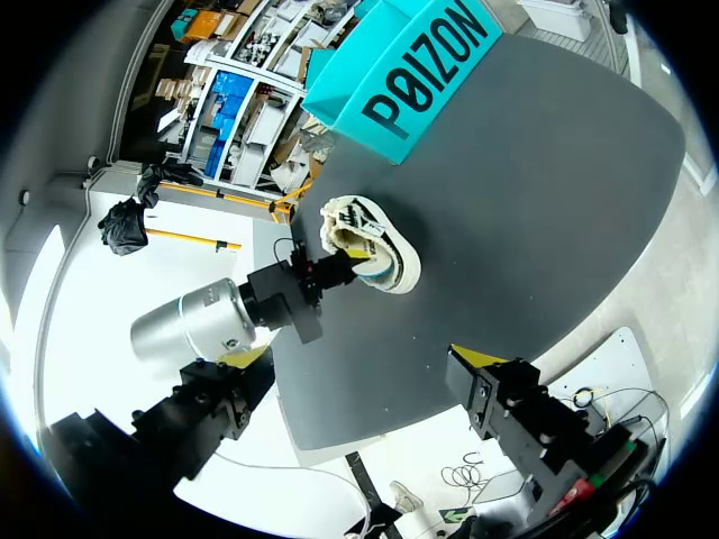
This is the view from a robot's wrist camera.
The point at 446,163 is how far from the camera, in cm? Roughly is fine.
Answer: 34 cm
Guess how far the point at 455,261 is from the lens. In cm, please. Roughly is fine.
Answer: 31 cm
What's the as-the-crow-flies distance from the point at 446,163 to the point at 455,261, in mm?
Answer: 159 mm
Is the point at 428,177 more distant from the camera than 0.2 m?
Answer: yes
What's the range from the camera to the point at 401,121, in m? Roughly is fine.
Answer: 0.34 m
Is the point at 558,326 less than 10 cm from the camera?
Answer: no
